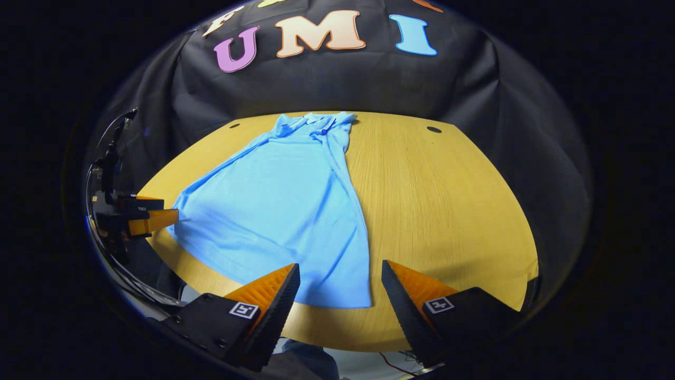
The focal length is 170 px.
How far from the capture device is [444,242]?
18.2 centimetres

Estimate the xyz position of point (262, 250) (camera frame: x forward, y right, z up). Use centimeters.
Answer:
(18.7, -9.6, -8.0)

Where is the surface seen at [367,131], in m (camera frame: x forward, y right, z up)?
(0.444, 0.084, 0.201)

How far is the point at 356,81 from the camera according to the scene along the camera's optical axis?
20.19 inches

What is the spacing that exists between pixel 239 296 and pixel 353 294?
0.115m

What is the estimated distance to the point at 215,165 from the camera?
13.56 inches

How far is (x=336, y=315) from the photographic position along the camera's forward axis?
130 mm

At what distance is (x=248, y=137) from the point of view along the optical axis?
0.461 m

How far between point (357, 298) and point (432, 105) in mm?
772

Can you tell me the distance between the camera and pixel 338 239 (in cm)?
19.8

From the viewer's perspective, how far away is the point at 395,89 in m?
0.516

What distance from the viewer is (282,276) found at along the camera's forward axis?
0.115 meters

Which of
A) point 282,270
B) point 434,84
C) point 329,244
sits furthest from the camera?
point 434,84

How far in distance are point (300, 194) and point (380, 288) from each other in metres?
0.187

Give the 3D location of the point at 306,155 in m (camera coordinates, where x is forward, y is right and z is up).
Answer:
(0.340, -0.066, 0.091)

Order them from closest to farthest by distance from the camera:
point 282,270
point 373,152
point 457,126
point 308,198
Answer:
point 282,270 < point 308,198 < point 373,152 < point 457,126

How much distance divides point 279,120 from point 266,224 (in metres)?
0.433

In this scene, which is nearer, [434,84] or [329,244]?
[329,244]

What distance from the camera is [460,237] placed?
0.601ft

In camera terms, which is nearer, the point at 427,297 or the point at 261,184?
the point at 427,297

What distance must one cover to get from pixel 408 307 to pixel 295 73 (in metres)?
0.800

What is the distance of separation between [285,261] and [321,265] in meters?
0.044
